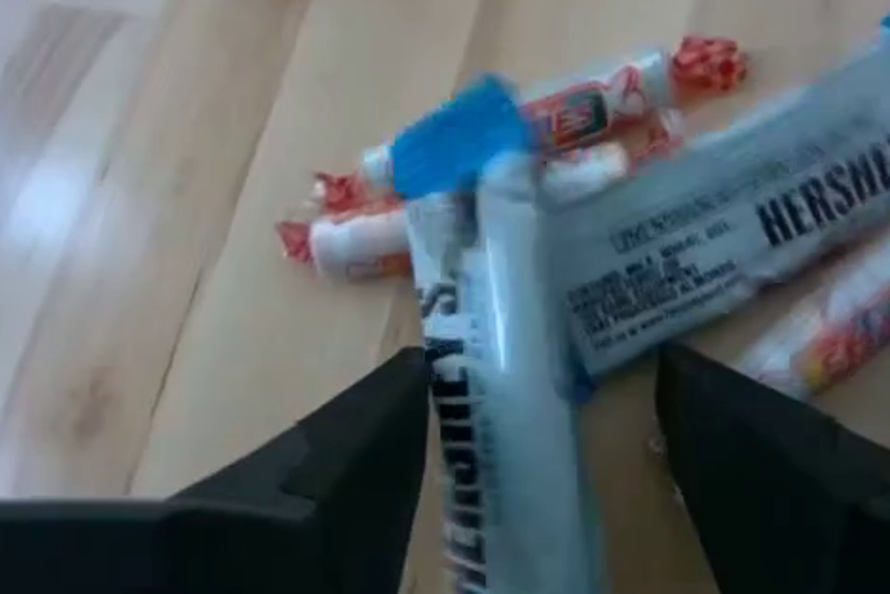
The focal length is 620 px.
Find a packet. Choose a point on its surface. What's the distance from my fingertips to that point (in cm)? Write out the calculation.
Where the fingertips would meet: at (548, 373), depth ≈ 11.0 cm
Packet: at (782, 185), depth ≈ 9.6 cm
Ahead = object depth - fingertip depth = 9.6 - 11.0 = -1.4 cm
Right of the fingertips ≈ 3.6 cm
Down from the fingertips ≈ -3.2 cm
Straight-line distance = √(ahead² + right² + down²) = √((-1.4)² + 3.6² + (-3.2)²) = 5.0 cm
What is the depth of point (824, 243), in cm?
9.6
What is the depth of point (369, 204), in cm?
12.1
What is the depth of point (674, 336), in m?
0.10
